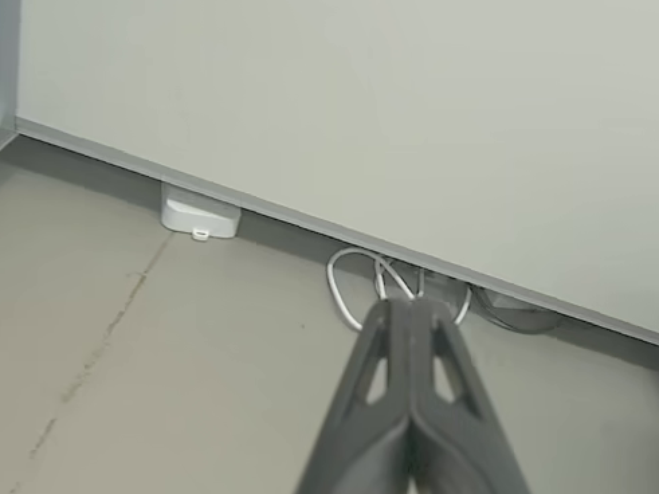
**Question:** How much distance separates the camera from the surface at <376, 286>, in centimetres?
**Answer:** The surface at <376, 286> sits about 87 centimetres away.

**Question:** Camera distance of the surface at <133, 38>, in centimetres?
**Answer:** About 72 centimetres from the camera.

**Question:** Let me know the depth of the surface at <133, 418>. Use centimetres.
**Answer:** 63 centimetres.

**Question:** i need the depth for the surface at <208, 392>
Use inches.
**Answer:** The depth is 27 inches.

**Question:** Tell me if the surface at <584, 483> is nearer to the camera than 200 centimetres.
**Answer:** Yes.

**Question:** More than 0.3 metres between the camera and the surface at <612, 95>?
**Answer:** Yes.

